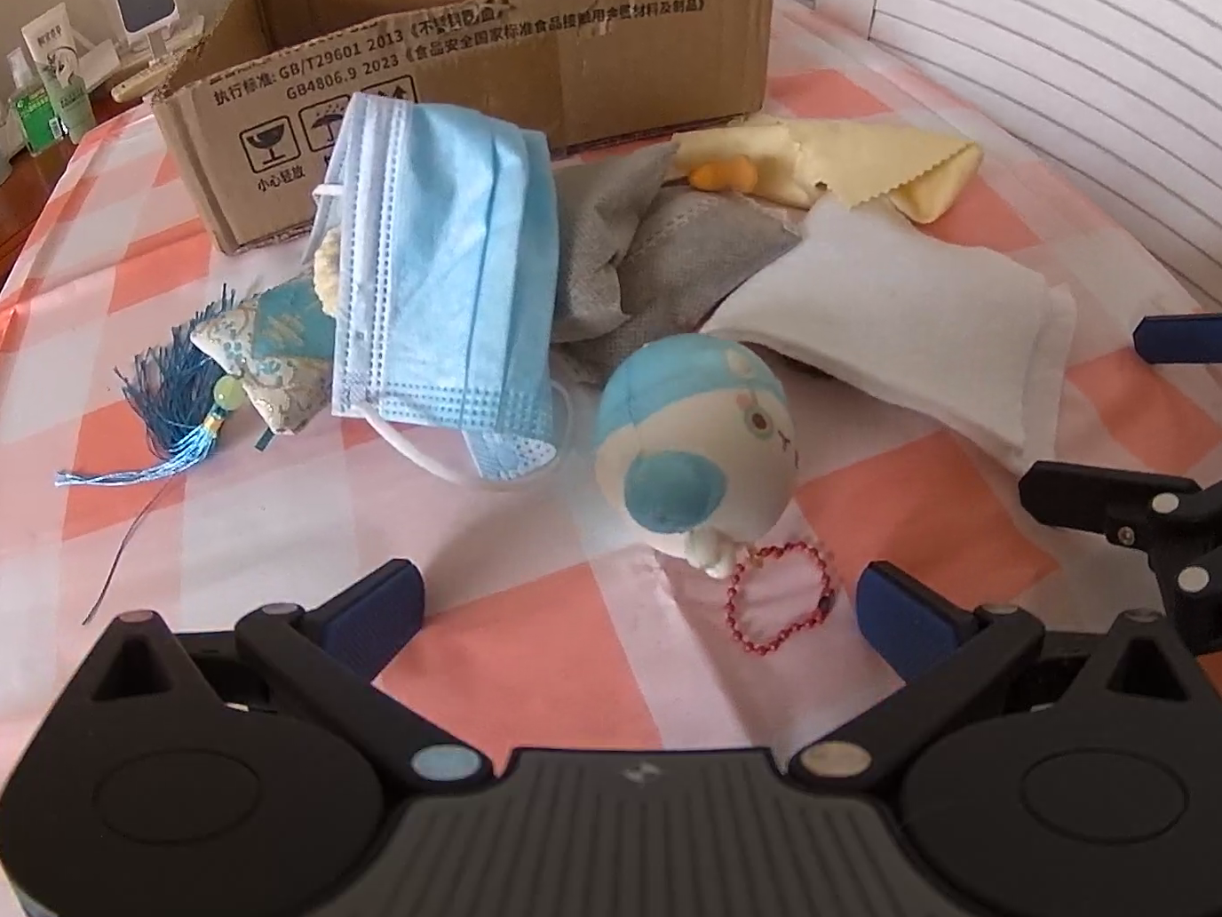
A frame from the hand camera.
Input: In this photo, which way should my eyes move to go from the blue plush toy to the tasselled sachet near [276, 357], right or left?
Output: Left
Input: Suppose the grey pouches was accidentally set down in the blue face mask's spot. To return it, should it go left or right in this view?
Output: Right
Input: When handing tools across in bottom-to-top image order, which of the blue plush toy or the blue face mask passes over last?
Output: The blue face mask
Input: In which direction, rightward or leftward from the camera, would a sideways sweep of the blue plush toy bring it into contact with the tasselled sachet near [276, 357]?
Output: Leftward
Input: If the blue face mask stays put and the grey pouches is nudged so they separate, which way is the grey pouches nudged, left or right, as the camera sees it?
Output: Right
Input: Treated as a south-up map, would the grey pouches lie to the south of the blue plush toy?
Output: Yes
